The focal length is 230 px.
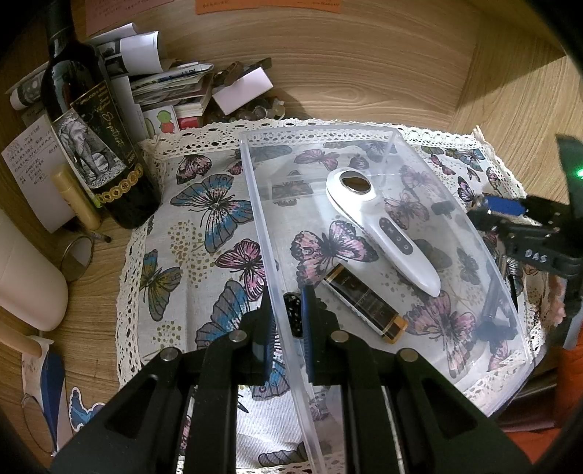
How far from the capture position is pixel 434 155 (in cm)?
31.5

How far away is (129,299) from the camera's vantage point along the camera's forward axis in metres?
0.16

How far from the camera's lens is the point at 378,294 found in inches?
6.97

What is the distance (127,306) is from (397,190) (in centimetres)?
31.5

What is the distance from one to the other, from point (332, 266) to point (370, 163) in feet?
0.42

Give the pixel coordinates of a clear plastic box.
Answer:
(364, 131)

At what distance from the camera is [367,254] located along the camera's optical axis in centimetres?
19.9

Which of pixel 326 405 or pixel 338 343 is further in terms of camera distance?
pixel 326 405

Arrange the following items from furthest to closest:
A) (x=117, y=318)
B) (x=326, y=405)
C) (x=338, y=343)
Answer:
(x=117, y=318) → (x=326, y=405) → (x=338, y=343)

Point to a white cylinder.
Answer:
[27, 277]

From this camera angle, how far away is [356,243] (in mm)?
205

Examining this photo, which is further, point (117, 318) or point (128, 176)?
point (128, 176)

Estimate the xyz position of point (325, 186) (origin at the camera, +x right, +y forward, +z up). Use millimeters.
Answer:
(37, 243, 56)

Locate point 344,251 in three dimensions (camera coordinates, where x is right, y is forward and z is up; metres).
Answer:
(0.047, 0.200, -0.013)

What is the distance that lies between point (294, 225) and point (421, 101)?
39.5 centimetres

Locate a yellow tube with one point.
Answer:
[76,197]

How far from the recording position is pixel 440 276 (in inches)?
7.36

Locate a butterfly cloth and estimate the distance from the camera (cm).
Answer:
(203,226), 20.8 cm

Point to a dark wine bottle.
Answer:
(89, 145)

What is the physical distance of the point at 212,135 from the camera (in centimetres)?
23.6

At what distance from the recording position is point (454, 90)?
31.3 cm

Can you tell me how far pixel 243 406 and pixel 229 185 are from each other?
0.21m
